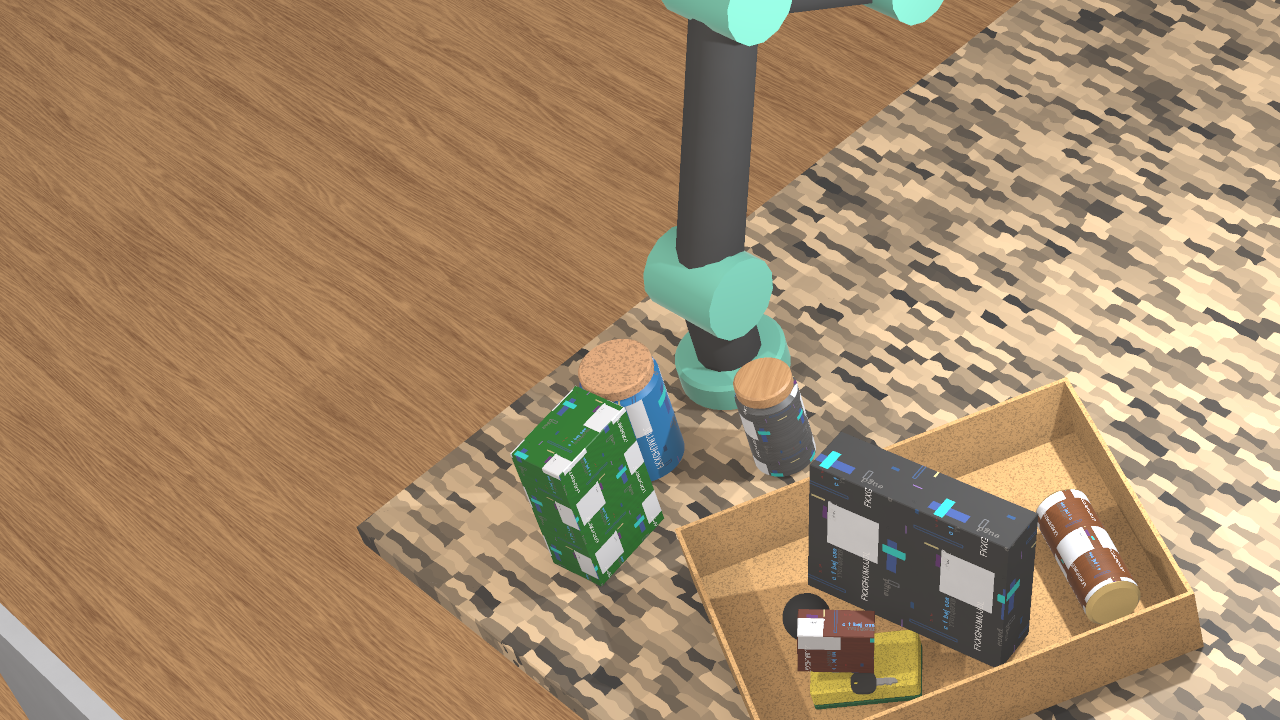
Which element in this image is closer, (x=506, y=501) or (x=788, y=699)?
(x=788, y=699)

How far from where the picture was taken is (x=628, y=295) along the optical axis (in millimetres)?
4316

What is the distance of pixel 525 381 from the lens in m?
4.25

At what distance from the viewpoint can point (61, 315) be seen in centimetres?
458.5

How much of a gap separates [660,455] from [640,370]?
4.06 inches

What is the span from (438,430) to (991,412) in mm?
1440

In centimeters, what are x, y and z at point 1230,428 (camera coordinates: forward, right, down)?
(292.5, 56.2, 6.5)

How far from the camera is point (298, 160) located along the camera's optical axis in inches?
185.32

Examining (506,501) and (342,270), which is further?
(342,270)

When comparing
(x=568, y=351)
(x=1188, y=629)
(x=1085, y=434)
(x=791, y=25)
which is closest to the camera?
(x=1188, y=629)

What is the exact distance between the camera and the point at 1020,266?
3.15 m

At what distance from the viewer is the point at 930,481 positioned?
2.74 m

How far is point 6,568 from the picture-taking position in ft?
13.89

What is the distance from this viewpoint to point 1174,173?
125.46 inches

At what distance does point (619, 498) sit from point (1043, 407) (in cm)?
41.5

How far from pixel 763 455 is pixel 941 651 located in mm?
296

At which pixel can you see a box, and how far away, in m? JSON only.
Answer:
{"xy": [835, 641], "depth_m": 2.740}

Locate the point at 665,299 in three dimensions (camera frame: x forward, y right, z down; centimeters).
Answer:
(304.2, 2.5, -6.0)
